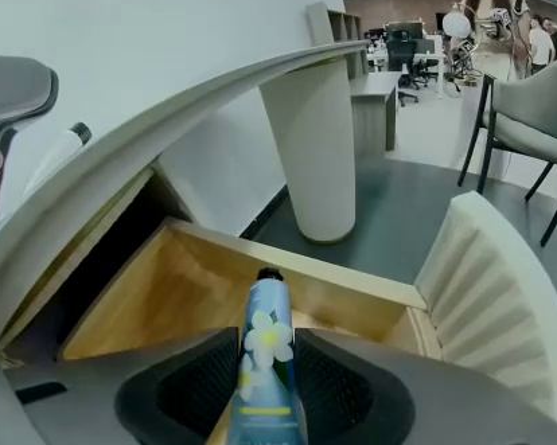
Input: Give the pixel coordinates of the open wooden drawer.
Output: <158, 292>
Input: Give a pixel on a white flower, and its distance along the optical axis in centimeters.
Output: <269, 339>, 10 cm
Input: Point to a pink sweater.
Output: There isn't a pink sweater in this view.
Input: How far off is the round white table leg from whoever took this picture? Use centimeters. A rough figure will do.
Output: 62 cm.
